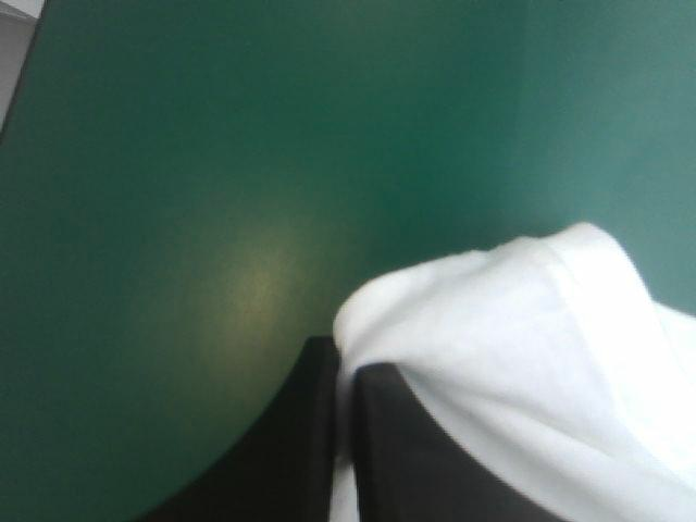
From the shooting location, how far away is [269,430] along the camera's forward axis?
0.080 meters

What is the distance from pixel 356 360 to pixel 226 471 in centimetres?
4.0

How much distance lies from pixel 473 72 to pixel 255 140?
7.1 centimetres

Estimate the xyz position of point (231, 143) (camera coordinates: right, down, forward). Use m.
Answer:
(-0.037, -0.030, 0.177)

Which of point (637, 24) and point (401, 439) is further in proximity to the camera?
point (637, 24)

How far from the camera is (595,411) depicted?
0.122 metres

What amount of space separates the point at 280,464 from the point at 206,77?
0.466 feet

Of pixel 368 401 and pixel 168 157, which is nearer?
pixel 368 401

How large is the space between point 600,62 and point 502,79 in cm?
2.6

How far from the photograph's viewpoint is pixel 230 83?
17.8 cm

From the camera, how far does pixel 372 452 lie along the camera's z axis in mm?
75

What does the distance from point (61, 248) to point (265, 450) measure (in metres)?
0.148

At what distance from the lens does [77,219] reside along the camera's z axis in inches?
7.48

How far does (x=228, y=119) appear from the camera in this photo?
0.178 metres

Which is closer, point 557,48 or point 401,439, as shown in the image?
point 401,439

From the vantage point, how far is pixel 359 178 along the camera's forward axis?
166mm

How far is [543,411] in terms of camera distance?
0.123m

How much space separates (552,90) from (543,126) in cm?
1.0

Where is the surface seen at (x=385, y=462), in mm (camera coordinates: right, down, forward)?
(5, 30, 71)

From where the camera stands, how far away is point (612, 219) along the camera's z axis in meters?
0.145

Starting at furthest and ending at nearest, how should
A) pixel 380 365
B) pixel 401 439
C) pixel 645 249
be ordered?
pixel 645 249 → pixel 380 365 → pixel 401 439

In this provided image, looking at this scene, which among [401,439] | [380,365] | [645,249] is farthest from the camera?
[645,249]

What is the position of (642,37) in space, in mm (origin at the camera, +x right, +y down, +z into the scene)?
(81, -54, 148)
